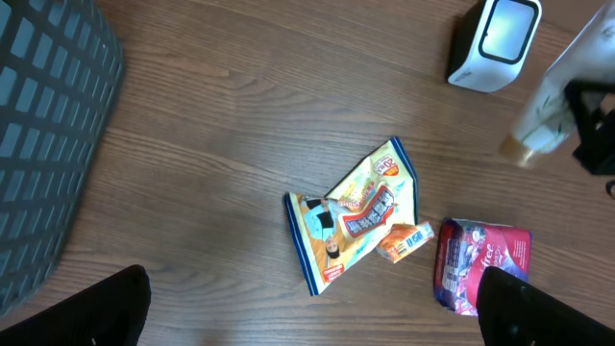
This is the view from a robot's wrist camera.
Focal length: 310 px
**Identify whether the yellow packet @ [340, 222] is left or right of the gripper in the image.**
right

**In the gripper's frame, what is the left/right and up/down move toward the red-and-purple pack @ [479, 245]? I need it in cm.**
right by 24.1 cm and down by 21.3 cm

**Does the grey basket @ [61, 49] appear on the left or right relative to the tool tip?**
left

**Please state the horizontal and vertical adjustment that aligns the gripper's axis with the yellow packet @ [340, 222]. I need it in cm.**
right by 4.2 cm and down by 17.1 cm

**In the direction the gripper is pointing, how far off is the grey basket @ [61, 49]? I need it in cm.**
22.2 cm

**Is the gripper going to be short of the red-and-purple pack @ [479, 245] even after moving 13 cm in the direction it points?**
yep

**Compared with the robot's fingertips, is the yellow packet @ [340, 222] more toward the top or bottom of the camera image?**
top

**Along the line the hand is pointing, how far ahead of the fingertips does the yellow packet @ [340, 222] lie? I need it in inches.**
10.9 in

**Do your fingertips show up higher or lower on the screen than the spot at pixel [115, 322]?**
higher

